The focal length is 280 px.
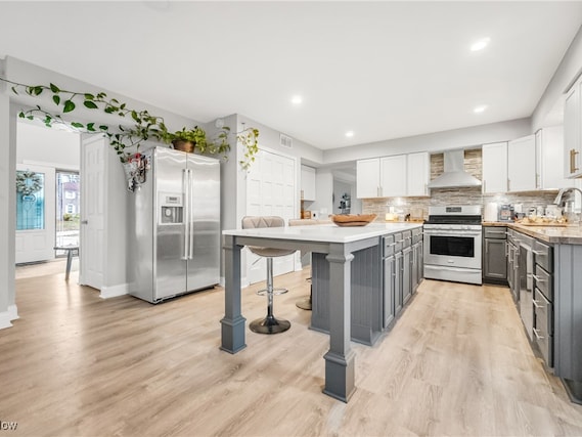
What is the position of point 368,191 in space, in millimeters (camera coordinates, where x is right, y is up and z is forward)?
(1543, 529, 5529)

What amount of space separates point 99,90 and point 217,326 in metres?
2.92

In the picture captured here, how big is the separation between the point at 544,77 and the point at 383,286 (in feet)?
9.55

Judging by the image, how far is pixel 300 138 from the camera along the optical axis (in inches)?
207

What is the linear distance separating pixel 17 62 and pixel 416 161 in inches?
213

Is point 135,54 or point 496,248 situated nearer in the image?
point 135,54

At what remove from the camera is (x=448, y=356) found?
205cm

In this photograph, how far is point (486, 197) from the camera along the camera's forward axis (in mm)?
4709

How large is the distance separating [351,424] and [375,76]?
9.90ft

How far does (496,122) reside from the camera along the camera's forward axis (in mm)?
4368

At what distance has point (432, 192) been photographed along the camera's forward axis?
514cm

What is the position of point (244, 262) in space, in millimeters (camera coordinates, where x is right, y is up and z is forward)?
(-693, -659, 4143)

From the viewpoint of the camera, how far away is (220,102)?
3584 millimetres

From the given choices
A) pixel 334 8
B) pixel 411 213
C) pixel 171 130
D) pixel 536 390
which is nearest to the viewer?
pixel 536 390

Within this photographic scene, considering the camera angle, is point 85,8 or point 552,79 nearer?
point 85,8

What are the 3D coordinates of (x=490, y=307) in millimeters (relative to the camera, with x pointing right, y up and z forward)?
(2222, -992, 3118)

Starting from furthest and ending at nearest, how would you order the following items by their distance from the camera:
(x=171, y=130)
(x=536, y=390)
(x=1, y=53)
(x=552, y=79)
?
1. (x=171, y=130)
2. (x=552, y=79)
3. (x=1, y=53)
4. (x=536, y=390)

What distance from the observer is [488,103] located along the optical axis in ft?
12.0

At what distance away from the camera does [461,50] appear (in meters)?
2.47

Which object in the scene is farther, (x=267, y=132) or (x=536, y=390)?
(x=267, y=132)

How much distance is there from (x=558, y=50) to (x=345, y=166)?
4.07 m

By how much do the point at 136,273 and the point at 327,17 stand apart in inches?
135

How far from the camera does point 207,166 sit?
3.76 m
